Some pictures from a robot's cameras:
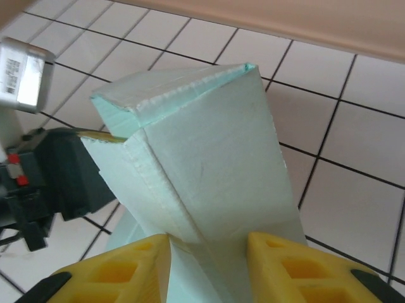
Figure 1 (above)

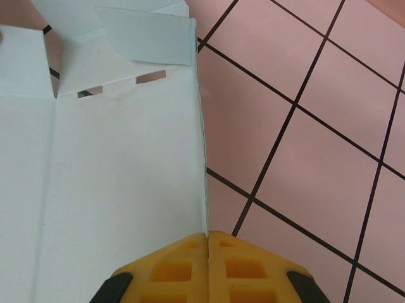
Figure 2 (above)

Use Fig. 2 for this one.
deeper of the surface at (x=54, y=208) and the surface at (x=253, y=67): The surface at (x=253, y=67).
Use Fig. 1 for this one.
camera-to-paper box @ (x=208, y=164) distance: 7.8 centimetres.
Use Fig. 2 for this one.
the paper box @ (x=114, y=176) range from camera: 14.3 centimetres.
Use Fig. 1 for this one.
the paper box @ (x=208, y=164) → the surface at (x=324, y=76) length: 36.5 centimetres.
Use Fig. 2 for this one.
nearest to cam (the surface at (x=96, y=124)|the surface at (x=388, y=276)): The surface at (x=96, y=124).
